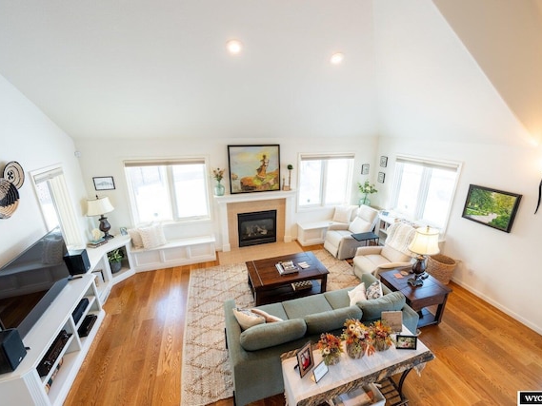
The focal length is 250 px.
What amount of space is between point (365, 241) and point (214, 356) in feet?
12.0

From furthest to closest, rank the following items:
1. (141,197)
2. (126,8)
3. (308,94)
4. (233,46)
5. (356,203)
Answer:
(356,203) > (141,197) > (308,94) > (233,46) > (126,8)

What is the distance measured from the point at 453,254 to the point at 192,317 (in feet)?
15.3

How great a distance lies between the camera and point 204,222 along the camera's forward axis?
18.2ft

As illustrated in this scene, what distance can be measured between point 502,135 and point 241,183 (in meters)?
4.44

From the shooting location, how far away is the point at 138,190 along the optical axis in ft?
16.9

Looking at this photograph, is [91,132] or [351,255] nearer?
[91,132]

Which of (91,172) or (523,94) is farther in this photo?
(91,172)

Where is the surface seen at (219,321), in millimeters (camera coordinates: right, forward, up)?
(-751, 3734, -1764)

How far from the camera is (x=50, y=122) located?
3882mm

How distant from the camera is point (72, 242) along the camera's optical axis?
4.40m

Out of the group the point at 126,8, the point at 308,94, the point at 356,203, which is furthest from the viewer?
the point at 356,203

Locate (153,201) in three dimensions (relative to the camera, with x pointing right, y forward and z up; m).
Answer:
(-2.43, 5.30, 0.04)

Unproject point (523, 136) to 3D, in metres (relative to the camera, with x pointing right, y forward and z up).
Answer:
(3.37, 3.22, 0.89)

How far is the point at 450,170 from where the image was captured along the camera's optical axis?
4.43m

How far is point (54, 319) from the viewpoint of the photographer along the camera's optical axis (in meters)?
2.81

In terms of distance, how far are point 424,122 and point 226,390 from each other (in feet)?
16.4

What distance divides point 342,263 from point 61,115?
17.9 feet

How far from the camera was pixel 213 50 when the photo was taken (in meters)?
3.12

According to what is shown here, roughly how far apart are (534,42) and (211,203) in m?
5.33

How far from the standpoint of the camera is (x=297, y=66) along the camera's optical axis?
3528mm

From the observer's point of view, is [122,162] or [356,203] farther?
[356,203]

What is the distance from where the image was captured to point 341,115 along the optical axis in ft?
16.1
